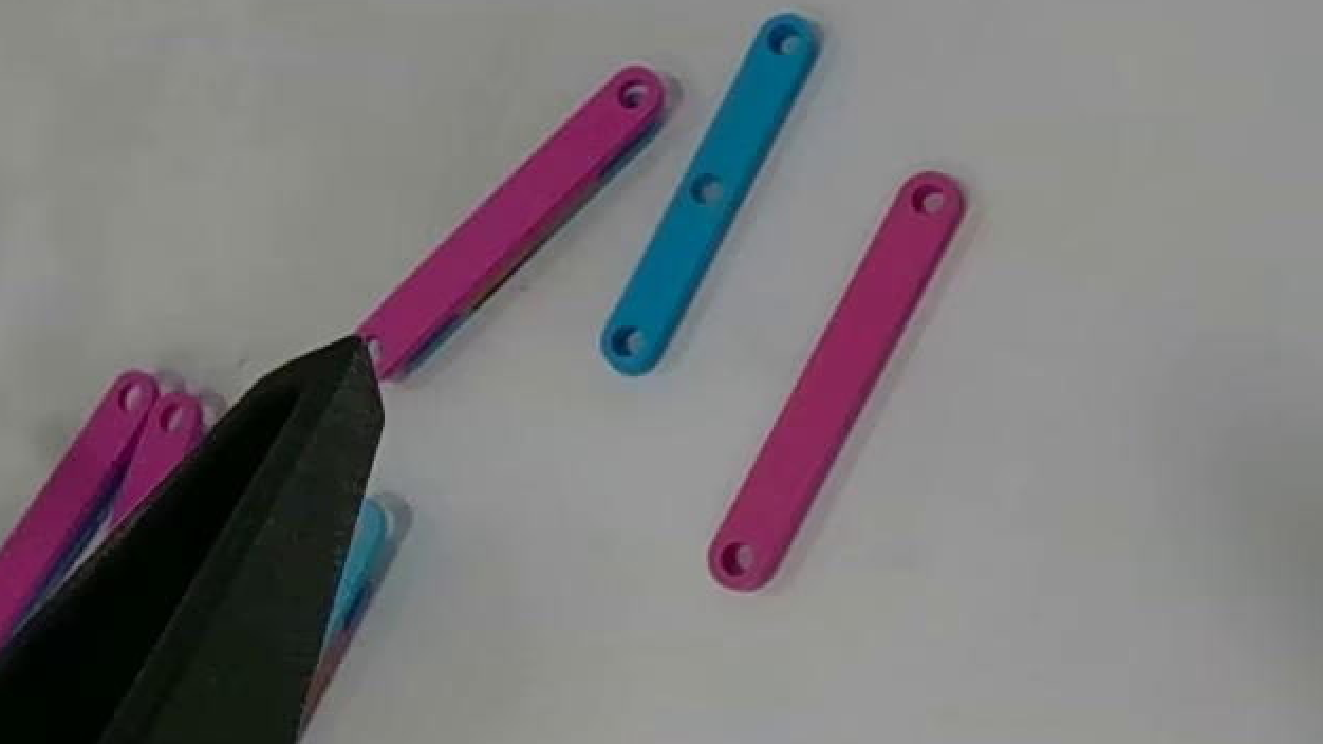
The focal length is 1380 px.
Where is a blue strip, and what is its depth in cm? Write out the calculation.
Location: (785, 47)
Edges: (619, 371), (801, 18)
Size in the image = sqrt((801 - 619)^2 + (371 - 18)^2) = 397 px
Actual size ≈ 12.0 cm
Distance = focal length * actual size / size in the image = 1380 * 12.0 / 397 = 41.7 cm
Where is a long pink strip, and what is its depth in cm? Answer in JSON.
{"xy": [53, 523], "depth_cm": 45.1}
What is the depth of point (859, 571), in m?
0.37
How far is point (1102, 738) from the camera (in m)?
0.34
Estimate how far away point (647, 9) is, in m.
0.44
